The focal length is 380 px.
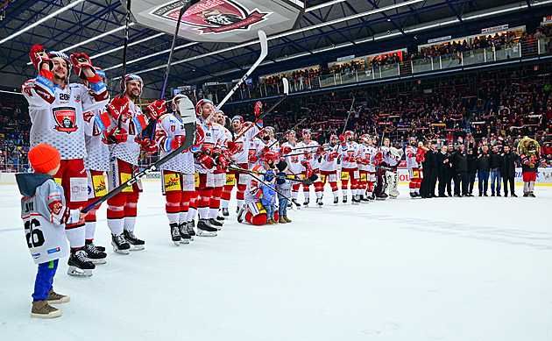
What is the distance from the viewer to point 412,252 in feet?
10.3

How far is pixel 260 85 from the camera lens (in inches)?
993

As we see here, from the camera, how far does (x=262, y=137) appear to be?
661 cm

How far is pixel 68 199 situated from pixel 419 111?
66.0 feet

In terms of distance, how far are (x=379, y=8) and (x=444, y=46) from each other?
5579mm

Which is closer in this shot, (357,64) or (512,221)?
(512,221)

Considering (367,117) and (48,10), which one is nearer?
(48,10)

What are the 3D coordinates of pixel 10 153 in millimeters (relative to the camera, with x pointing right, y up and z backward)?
(-12407, 779, -17750)

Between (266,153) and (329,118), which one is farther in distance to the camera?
(329,118)

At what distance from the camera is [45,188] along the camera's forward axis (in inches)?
73.2

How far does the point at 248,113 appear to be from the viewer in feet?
92.3

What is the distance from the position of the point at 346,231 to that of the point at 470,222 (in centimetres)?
189

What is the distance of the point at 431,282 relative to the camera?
7.52ft

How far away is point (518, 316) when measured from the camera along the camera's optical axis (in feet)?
5.73

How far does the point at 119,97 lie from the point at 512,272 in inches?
128

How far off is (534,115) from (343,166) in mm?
12853

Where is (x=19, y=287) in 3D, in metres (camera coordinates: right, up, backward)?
(-1.56, -0.71, -2.30)

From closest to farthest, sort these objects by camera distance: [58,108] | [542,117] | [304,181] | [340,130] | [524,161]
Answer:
[58,108], [304,181], [524,161], [542,117], [340,130]

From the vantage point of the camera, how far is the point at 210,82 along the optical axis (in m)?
28.3

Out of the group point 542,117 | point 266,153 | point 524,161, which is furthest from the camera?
point 542,117

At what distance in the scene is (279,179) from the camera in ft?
18.7

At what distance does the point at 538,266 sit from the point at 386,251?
1.06 metres

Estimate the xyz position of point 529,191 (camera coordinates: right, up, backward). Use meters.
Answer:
(6.27, -0.52, -9.37)
